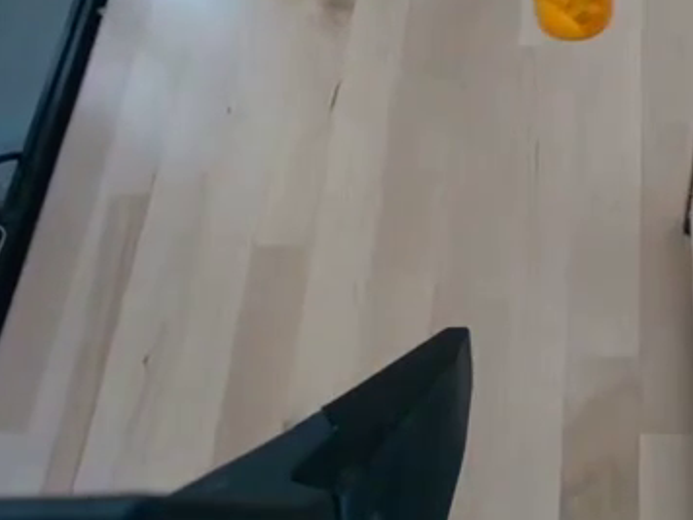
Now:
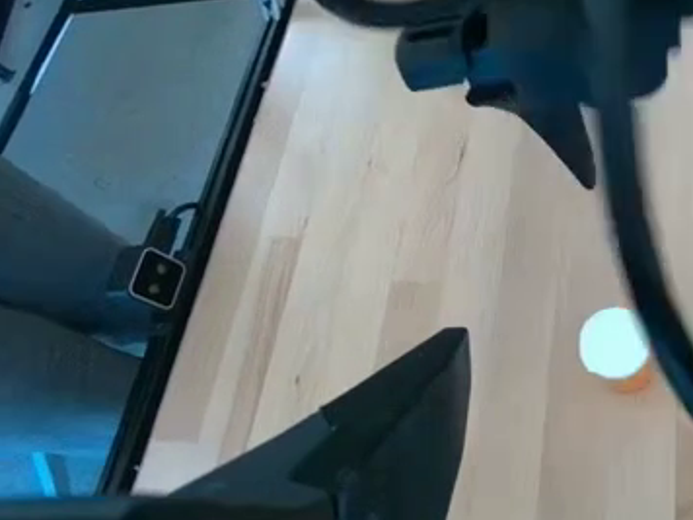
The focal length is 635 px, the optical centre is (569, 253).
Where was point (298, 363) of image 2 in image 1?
[147, 340]
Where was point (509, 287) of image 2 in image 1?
[385, 251]
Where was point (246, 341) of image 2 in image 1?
[84, 316]
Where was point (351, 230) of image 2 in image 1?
[206, 187]
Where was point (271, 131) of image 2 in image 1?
[110, 68]
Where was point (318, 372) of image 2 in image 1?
[169, 351]
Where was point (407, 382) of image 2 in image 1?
on the gripper
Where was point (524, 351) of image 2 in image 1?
[402, 323]
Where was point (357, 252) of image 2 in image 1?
[213, 212]
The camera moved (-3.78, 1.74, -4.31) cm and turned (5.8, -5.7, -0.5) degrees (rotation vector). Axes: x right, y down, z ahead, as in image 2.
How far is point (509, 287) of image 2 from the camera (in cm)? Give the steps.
In image 1: (385, 251)
Lens distortion: small
With the camera's turn undone = (385, 251) rotated by (-5.8, 5.7, 0.5) degrees = (451, 314)
Parallax in x = 451 − 509 = -58 px
Pixels from centre = 451 − 569 = -118 px
Depth = (focal length × move right − pixels from centre × move ahead) / parallax = (635 × (-3.78) − (-118) × (-4.31)) / (-58) = (-2400.3 − 508.58) / (-58) = -2908.88 / (-58) = 50.2 cm
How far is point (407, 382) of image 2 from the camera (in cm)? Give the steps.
In image 1: it moves with the camera, so can't triangulate
Depth ≈ 8.1 cm
